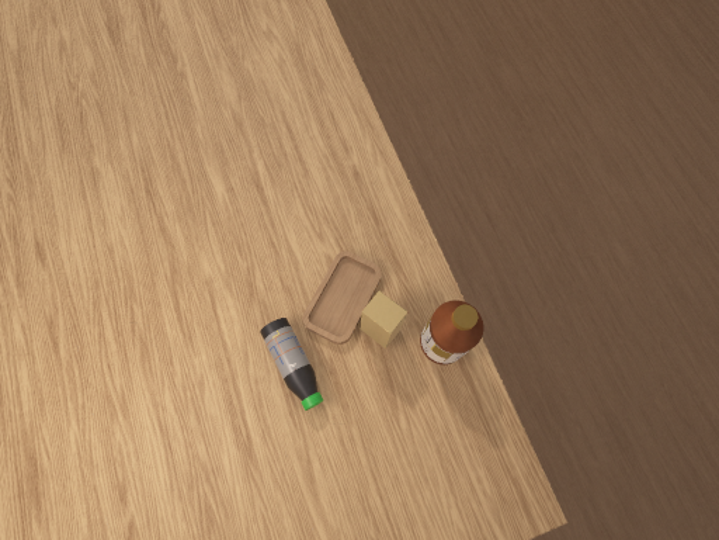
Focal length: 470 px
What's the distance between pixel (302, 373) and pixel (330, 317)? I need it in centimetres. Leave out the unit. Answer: 10.4
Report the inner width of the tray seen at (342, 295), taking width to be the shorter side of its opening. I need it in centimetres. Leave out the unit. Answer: 6.3
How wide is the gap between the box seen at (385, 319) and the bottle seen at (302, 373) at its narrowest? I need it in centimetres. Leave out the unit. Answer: 9.2
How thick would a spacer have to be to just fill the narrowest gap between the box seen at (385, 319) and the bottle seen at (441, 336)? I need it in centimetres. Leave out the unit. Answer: 3.2
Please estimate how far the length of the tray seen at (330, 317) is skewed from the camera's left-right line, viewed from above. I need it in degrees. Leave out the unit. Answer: 63
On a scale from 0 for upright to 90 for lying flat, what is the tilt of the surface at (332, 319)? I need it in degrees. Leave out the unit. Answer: 90
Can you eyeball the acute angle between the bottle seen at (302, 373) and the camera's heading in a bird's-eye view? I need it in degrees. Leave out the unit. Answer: 32
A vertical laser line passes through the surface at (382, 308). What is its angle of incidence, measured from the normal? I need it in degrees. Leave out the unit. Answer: 0
